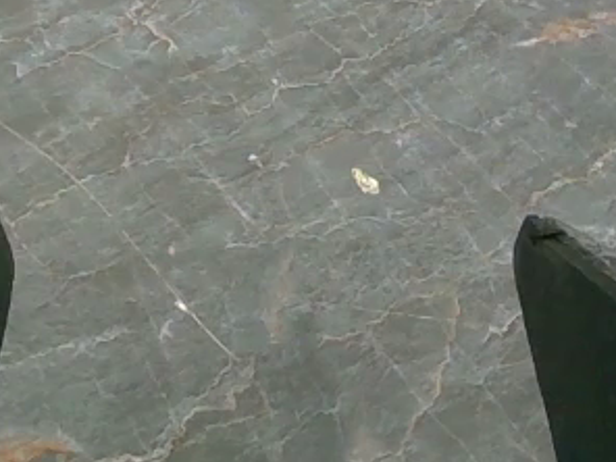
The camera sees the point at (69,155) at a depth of 0.253 meters.
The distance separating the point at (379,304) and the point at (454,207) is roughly 0.044 meters.
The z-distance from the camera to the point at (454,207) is 0.278 meters.
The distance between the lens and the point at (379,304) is 0.254 meters.
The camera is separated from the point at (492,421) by 0.245 meters.
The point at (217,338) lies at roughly 0.236 meters from the camera.
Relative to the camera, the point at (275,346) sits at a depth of 0.240 meters.
